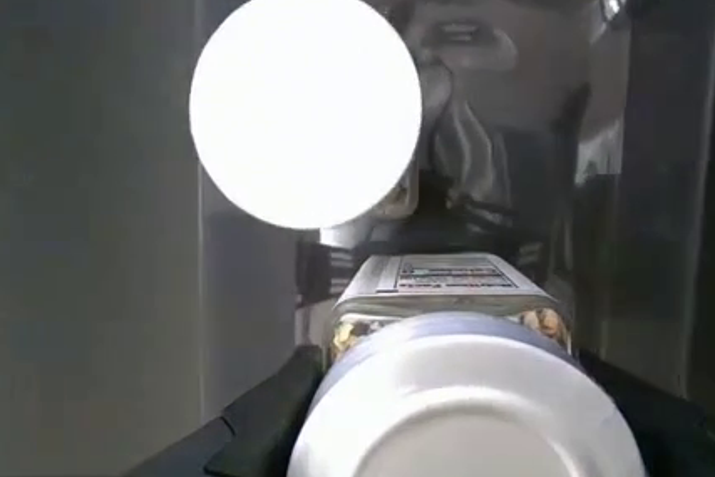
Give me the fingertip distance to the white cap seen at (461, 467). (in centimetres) 4.3 cm.
